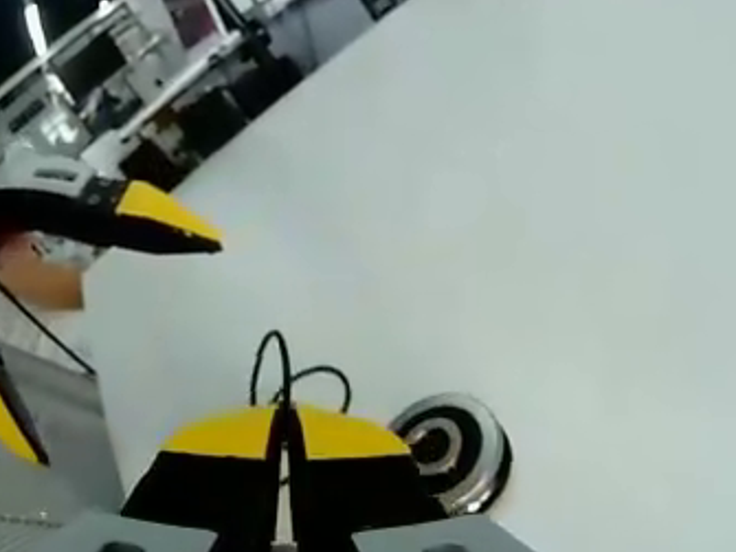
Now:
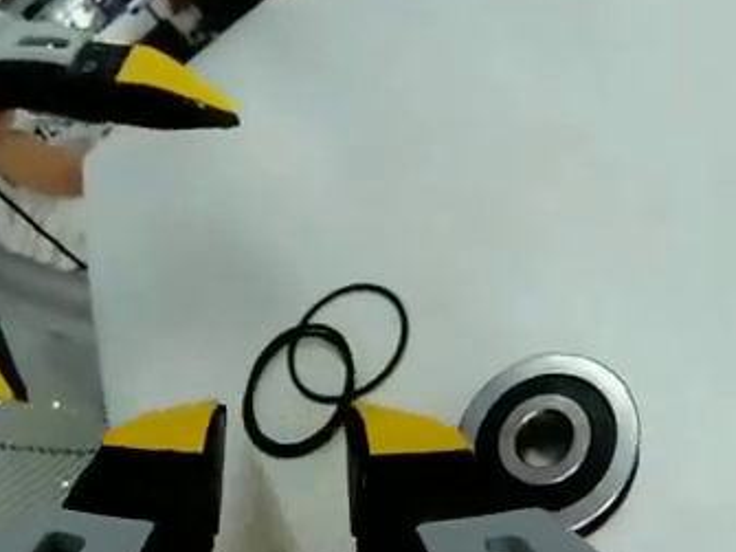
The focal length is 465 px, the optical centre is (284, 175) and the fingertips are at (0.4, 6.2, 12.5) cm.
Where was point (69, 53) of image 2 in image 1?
[77, 186]
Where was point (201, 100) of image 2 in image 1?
[188, 229]
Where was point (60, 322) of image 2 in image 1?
[63, 407]
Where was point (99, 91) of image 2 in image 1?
[102, 220]
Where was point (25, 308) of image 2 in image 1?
[36, 396]
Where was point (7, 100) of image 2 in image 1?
[25, 223]
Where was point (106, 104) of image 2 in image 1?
[109, 232]
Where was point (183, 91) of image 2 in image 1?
[173, 221]
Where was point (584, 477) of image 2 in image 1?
[459, 469]
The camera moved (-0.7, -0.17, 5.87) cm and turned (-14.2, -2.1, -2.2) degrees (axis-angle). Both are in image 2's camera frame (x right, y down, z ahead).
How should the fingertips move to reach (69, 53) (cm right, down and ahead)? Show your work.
In image 1: (77, 186)
Lens distortion: too large to triangulate
Estimated depth ≈ 16.2 cm
Right of the camera ≈ -8.3 cm
Down from the camera ≈ -4.7 cm
Offset = (right, down, depth) − fingertips = (-8.3, -4.7, 16.2) − (0.4, 6.2, 12.5) = (-8.7, -10.9, 3.7) cm
Would closing now pinch that exact spot? no
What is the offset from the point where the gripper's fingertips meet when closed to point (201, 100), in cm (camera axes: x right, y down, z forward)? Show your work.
In image 1: (188, 229)
Lens distortion: too large to triangulate
Estimated depth ≈ 15.8 cm
Right of the camera = (x − centre x) × depth ÷ focal length = (201 − 284) × 15.8 ÷ 465 = -2.8 cm
Down from the camera = (y − centre y) × depth ÷ focal length = (100 − 175) × 15.8 ÷ 465 = -2.5 cm
Offset = (right, down, depth) − fingertips = (-2.8, -2.5, 15.8) − (0.4, 6.2, 12.5) = (-3.2, -8.7, 3.3) cm
Would closing now pinch that exact spot? no
